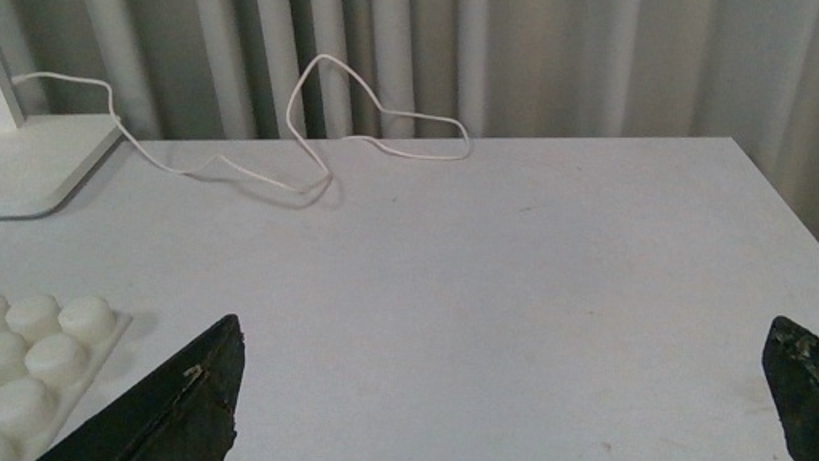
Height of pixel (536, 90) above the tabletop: 31mm
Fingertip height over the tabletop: 197mm
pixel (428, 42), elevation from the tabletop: 81mm
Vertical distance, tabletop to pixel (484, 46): 83mm
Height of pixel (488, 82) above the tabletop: 45mm
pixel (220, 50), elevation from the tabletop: 78mm
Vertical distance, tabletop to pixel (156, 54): 69mm
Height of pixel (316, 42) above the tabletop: 88mm
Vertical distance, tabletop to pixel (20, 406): 25mm
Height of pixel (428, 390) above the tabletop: 0mm
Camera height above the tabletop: 267mm
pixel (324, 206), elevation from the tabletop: 0mm
